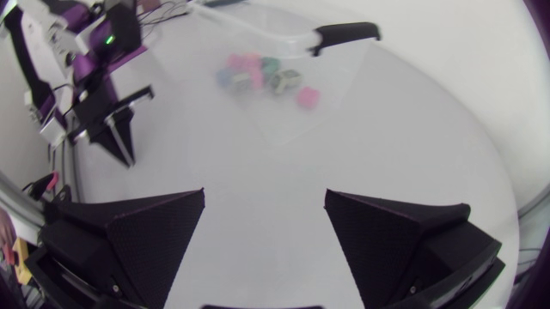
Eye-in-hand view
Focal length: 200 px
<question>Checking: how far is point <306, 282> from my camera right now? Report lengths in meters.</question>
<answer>0.180 meters.</answer>
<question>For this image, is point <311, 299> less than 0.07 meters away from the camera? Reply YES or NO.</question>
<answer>NO.</answer>
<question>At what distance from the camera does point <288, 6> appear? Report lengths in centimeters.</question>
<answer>30.4 centimeters.</answer>
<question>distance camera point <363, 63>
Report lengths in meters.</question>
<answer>0.451 meters.</answer>
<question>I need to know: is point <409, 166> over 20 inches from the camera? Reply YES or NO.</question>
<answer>NO.</answer>
